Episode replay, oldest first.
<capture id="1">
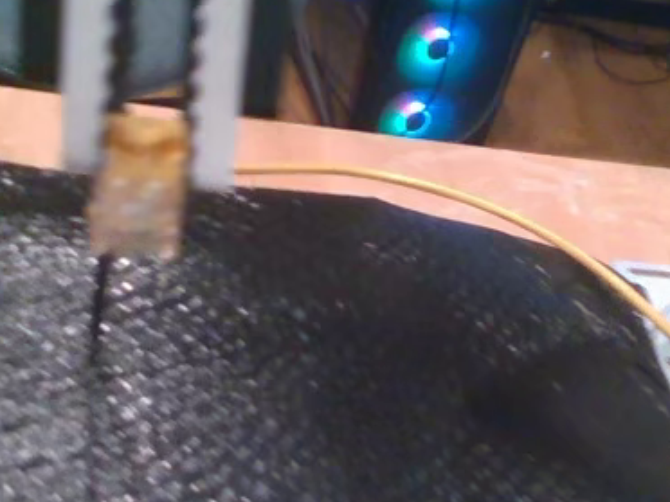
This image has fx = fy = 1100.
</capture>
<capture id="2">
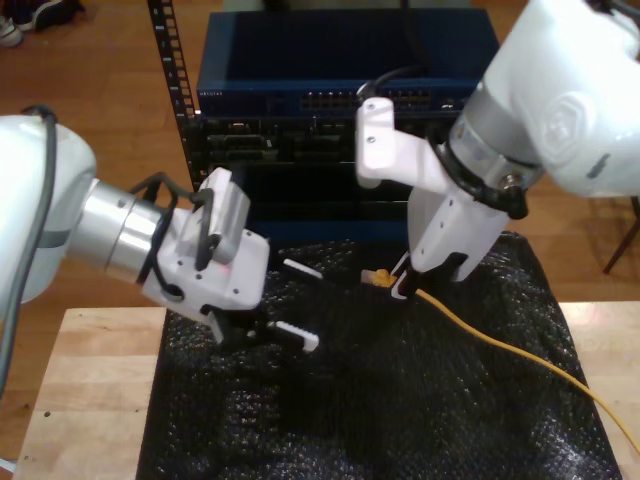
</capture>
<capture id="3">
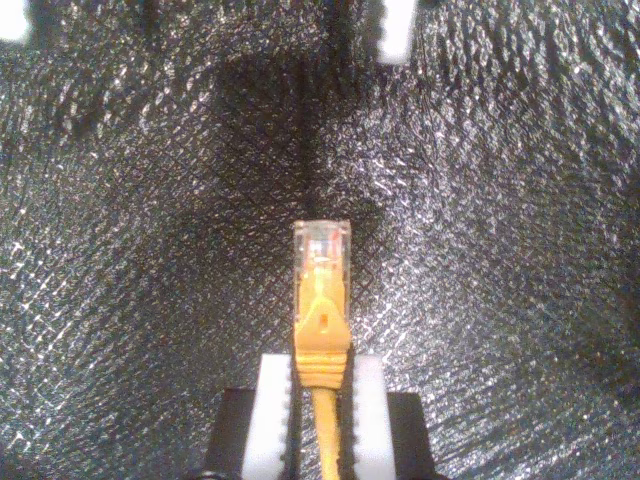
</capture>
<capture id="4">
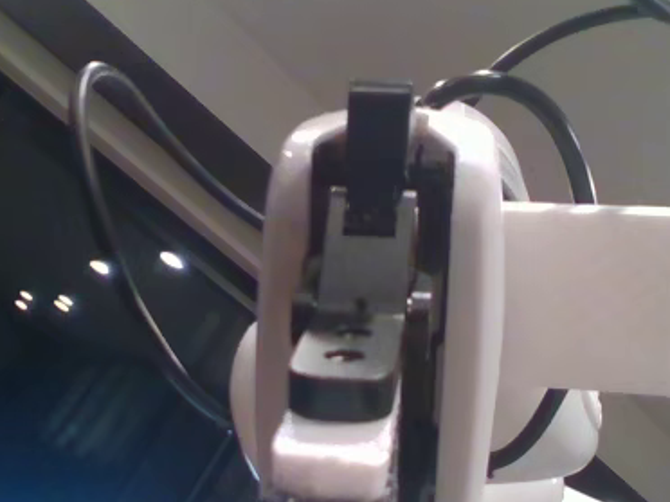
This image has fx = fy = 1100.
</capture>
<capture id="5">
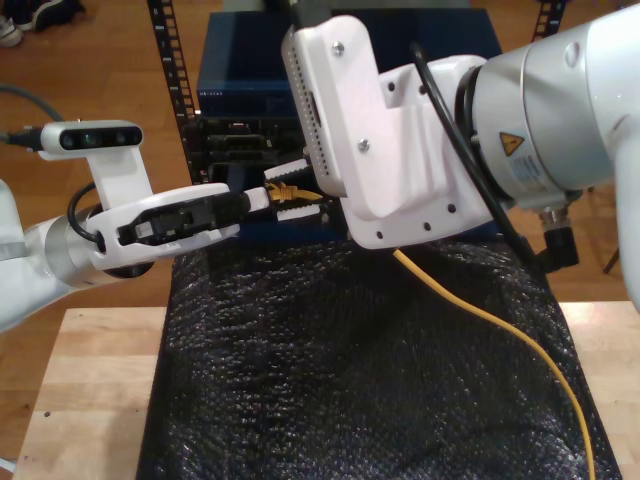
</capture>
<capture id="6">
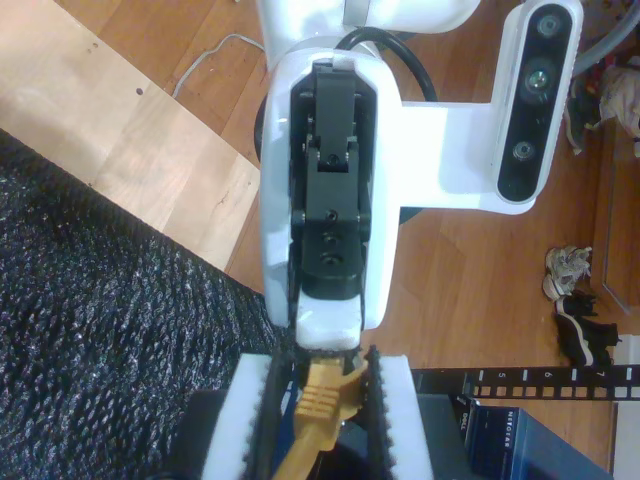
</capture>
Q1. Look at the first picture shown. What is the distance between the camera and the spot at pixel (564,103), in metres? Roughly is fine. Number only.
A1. 2.43

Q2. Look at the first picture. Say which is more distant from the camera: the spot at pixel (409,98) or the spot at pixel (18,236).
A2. spot at pixel (409,98)

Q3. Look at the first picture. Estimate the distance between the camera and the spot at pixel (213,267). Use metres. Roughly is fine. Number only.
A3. 0.50

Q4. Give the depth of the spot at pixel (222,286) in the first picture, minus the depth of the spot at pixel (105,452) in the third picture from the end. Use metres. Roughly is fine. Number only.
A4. -2.19

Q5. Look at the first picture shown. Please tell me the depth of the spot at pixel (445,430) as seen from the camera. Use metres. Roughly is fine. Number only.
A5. 0.46

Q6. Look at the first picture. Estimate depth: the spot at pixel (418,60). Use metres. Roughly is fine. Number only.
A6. 1.81

